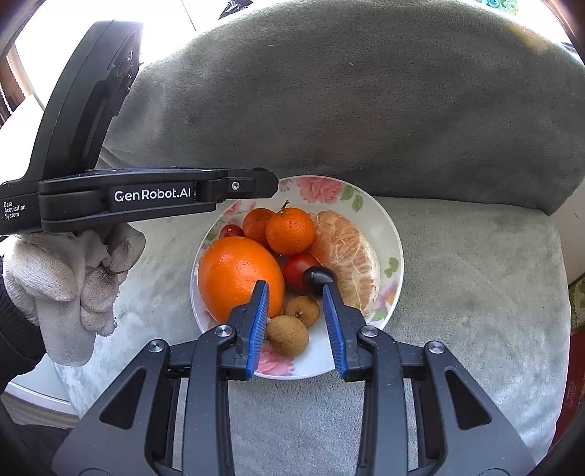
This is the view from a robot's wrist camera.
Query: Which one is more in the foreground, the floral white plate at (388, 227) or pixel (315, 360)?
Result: That would be pixel (315, 360).
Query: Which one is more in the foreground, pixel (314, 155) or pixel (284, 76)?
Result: That would be pixel (284, 76).
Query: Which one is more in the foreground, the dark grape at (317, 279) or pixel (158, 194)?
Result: That would be pixel (158, 194).
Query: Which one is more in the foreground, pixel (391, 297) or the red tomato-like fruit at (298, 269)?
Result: That would be pixel (391, 297).
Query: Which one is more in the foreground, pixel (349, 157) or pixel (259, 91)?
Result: That would be pixel (259, 91).
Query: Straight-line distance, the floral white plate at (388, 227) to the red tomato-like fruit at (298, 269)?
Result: Looks like 8 cm.
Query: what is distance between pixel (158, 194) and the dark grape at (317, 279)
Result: That's roughly 11 cm.
